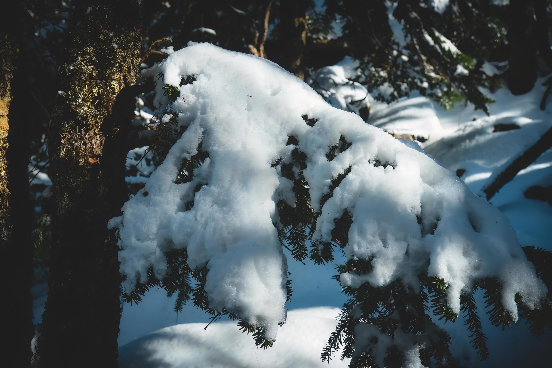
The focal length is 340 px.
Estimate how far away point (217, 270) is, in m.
0.620
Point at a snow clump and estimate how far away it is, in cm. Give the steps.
Location: (255, 182)
Endpoints: (166, 159), (540, 281)
Apparent size = √((540 - 166)² + (281 - 159)²) = 393 px
Actual size ≈ 79.6 cm
Distance from the camera = focal length · actual size / apparent size = 340 · 79.6 / 393 = 68.9 cm
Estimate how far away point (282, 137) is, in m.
0.755
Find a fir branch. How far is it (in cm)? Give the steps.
Location: (474, 325)
Endpoints: (464, 293), (484, 360)
Apparent size = √((484 - 464)² + (360 - 293)²) = 70 px
Actual size ≈ 13.7 cm
Distance from the camera = focal length · actual size / apparent size = 340 · 13.7 / 70 = 66.5 cm
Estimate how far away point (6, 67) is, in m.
0.853
